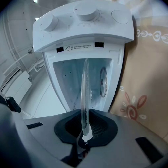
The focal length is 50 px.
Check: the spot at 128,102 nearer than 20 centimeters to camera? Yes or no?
yes
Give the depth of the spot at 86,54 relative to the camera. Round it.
~11 centimeters
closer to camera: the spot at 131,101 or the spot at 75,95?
the spot at 131,101
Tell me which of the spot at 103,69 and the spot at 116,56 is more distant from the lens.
the spot at 103,69
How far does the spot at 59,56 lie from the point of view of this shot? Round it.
~12 centimeters
